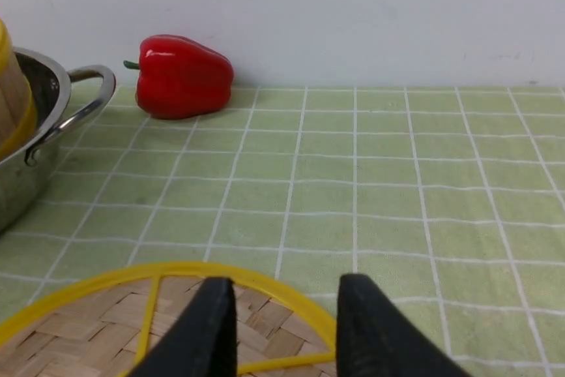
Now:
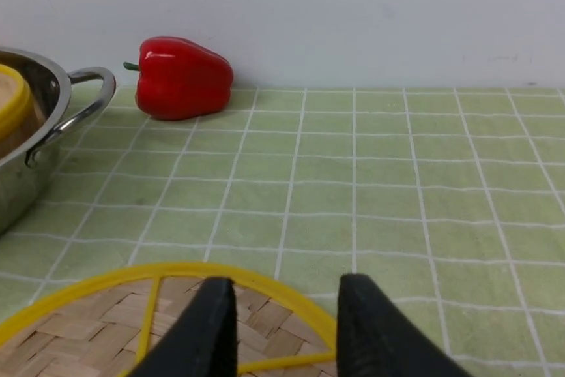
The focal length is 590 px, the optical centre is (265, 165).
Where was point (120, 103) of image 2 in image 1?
[120, 102]
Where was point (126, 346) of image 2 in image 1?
[126, 346]
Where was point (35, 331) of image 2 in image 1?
[34, 331]
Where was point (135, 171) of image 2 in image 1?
[135, 170]
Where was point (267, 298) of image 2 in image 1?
[267, 298]
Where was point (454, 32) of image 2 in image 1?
[455, 31]
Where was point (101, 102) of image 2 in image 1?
[101, 101]
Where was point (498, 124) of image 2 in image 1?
[500, 123]
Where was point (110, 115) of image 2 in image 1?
[110, 113]
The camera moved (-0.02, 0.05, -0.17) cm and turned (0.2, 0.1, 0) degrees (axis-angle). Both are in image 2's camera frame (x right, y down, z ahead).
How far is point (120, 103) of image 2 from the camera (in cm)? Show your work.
In image 1: (120, 102)
Lens distortion: small
Corrected for the turn = (120, 102) rotated by (-0.2, -0.1, 0) degrees = (119, 104)
Parallax in x = 119 − 120 = -1 px, too small to triangulate
Depth ≈ 60.2 cm
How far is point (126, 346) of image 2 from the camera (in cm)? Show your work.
In image 1: (126, 346)
Lens distortion: small
Corrected for the turn = (126, 346) rotated by (-0.2, -0.1, 0) degrees = (125, 348)
Parallax in y = 348 − 346 = 2 px, too small to triangulate
Depth ≈ 30.0 cm
